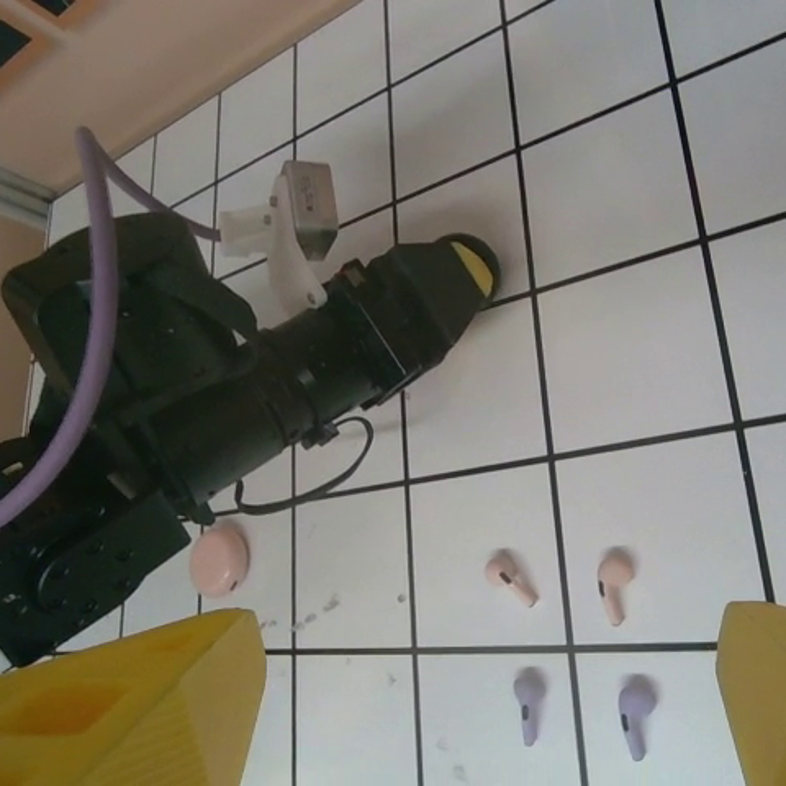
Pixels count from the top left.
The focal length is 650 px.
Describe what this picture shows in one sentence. A black robot arm with a purple cable reaches over a white surface with a black grid, where two pink earbuds, two purple earbuds and a rounded pink case lie near yellow gripper fingers.
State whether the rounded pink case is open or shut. It is shut
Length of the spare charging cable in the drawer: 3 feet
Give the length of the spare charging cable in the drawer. The spare charging cable in the drawer is 3 feet long.
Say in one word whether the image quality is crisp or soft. Soft
Looking at this frame, how far are the fingertips from the pink case at pixel column 221, row 559? Roughly is fine. Reply in plain English. The Euclidean distance from the gripper fingertips to the pink case at pixel column 221, row 559 is 42 cm.
